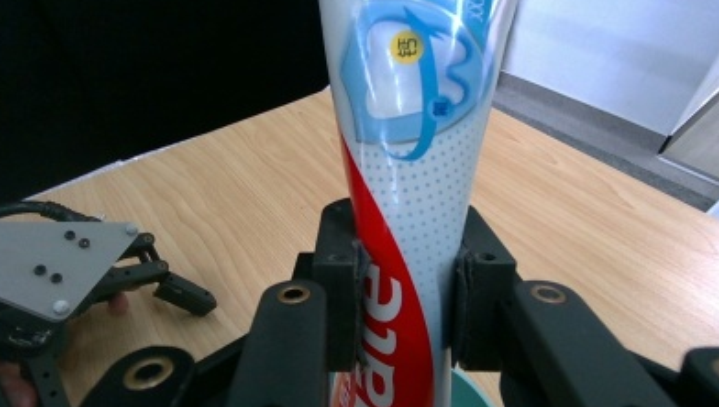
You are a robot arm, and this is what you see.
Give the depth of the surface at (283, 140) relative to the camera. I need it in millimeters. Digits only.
463
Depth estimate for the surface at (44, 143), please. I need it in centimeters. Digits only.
106.3
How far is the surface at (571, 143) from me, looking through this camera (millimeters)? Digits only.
1608
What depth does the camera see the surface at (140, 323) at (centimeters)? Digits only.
29.5
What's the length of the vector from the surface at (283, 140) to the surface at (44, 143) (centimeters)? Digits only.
96.8
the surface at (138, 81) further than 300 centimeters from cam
nope
